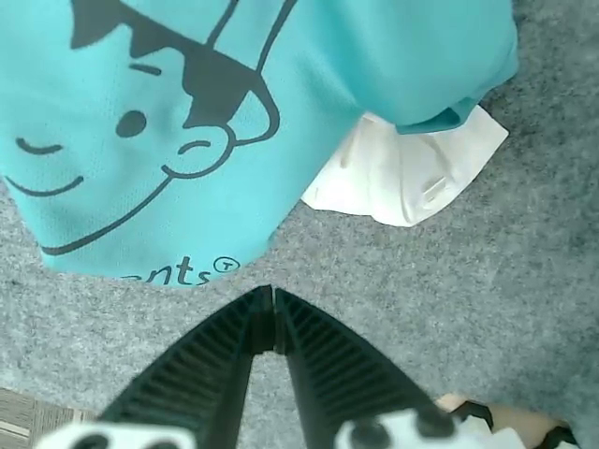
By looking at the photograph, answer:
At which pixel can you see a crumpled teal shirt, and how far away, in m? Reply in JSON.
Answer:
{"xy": [187, 112], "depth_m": 0.133}

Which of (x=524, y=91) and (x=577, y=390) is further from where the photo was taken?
(x=577, y=390)

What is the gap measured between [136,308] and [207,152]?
0.489 ft

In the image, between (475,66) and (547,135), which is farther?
(547,135)

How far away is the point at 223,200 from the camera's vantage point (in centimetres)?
16.3

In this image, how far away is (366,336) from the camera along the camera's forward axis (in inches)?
9.71

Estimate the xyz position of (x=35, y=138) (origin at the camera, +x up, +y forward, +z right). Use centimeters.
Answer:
(2.3, 11.4, -7.1)

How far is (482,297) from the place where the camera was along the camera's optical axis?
234 millimetres

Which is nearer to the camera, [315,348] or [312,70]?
[315,348]

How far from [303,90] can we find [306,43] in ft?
0.053

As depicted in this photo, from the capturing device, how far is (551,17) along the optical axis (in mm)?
198

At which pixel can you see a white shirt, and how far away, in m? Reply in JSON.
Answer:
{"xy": [402, 179], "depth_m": 0.201}

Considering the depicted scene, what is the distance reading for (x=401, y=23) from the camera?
111mm

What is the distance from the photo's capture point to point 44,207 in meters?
0.127

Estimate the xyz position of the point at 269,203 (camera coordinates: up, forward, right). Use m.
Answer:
(0.009, 0.163, -0.011)

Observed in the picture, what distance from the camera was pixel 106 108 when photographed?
114mm

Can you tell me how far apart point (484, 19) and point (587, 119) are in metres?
0.122

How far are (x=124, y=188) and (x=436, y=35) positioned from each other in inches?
4.21

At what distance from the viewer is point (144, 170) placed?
142mm
